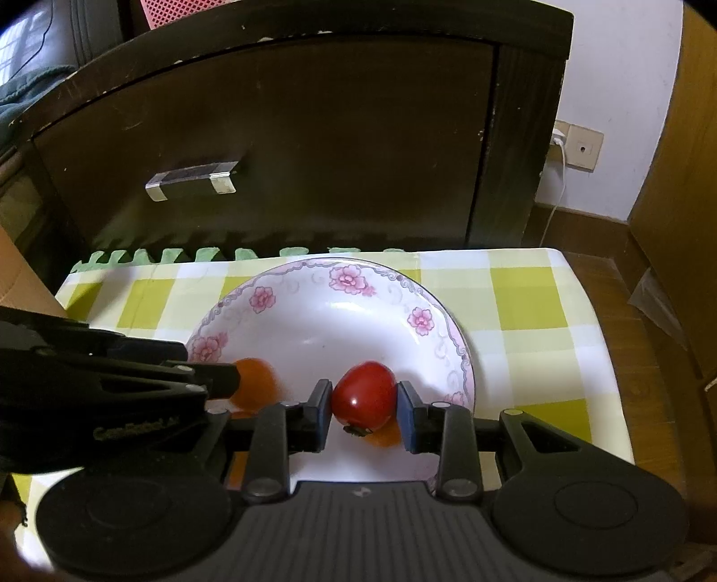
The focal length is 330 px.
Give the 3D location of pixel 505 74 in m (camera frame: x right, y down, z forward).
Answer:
(0.088, -0.144, 0.152)

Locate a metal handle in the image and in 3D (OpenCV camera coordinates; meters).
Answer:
(192,179), at (-0.131, -0.103, 0.224)

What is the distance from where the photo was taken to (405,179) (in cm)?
22.9

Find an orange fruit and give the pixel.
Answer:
(255, 381)

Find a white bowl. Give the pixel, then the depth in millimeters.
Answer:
(354, 276), 230 millimeters

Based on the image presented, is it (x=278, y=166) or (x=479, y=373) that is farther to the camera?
(x=278, y=166)

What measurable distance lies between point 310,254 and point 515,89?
8.48 inches

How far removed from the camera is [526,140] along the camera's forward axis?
18.4 cm

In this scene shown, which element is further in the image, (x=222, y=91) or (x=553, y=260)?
(x=553, y=260)

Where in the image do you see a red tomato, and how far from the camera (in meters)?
(365,394), 0.132 meters

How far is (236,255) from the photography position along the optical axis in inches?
11.53

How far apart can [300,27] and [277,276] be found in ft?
0.563

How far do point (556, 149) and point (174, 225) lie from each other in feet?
2.068

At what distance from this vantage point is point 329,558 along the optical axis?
40 mm

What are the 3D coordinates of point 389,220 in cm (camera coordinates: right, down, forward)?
(2.3, -7.2, 25.9)

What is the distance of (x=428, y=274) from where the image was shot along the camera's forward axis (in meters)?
0.255

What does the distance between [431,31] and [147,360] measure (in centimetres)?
24.4

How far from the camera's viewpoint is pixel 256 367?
21.0cm

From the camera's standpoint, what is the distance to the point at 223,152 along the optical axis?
222 mm

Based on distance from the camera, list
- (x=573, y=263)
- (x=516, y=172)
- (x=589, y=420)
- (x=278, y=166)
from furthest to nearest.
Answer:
1. (x=573, y=263)
2. (x=278, y=166)
3. (x=516, y=172)
4. (x=589, y=420)

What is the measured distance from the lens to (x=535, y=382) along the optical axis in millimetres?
198
